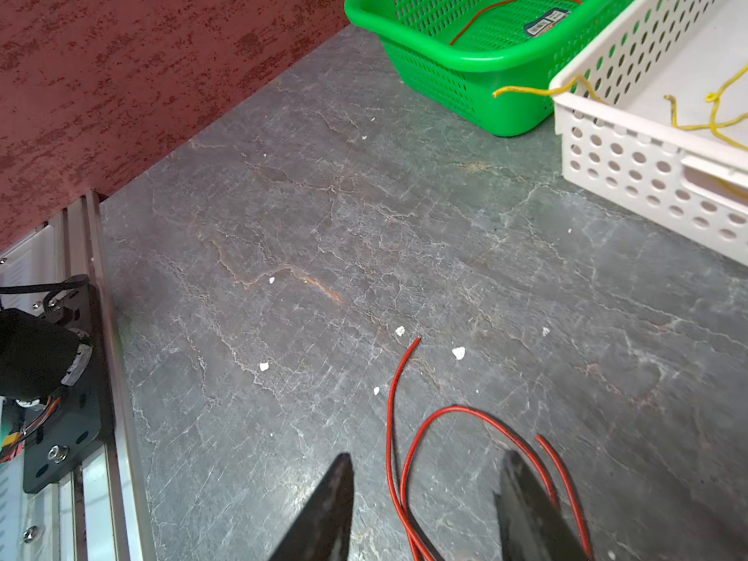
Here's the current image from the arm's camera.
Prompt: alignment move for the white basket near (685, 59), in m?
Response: 0.236 m to the right; 0.103 m up

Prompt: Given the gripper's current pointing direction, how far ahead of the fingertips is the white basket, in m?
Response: 0.309 m

